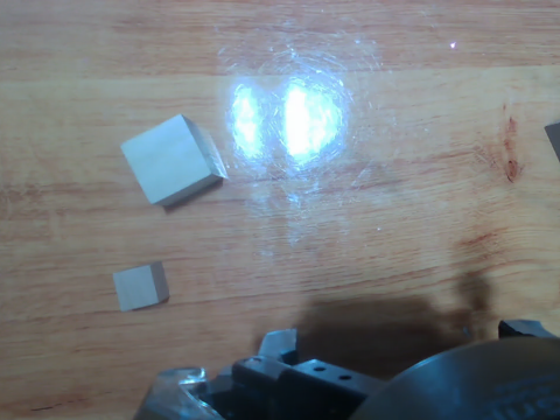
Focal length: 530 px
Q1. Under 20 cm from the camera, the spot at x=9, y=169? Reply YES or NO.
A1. NO

